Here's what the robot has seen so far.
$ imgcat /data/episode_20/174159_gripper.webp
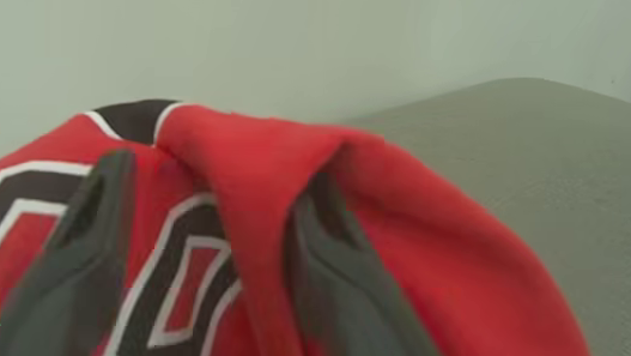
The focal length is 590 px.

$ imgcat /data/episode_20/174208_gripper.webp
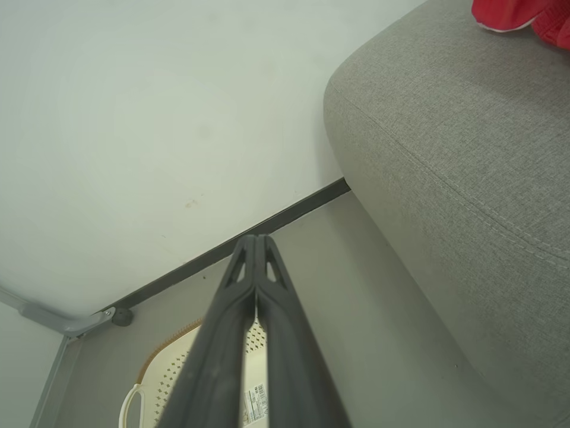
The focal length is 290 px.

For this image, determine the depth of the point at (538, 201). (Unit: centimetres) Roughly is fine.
about 19 centimeters
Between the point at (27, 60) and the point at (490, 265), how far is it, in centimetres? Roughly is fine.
about 71 centimeters
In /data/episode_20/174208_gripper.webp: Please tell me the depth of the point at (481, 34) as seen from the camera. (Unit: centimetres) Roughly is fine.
about 29 centimeters
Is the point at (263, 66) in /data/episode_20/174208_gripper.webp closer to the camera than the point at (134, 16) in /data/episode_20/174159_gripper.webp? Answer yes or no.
no
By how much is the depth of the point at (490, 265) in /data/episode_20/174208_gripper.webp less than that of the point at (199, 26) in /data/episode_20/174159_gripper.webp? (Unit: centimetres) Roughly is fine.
26 centimeters
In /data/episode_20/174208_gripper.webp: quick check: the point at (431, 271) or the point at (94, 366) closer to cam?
the point at (431, 271)
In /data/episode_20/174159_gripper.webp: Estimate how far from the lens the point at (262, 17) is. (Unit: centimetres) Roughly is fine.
about 51 centimeters
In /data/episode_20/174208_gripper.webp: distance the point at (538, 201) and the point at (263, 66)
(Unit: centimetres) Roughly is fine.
about 49 centimeters
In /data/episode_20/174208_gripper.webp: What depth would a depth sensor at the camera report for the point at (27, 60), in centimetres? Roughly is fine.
about 47 centimeters
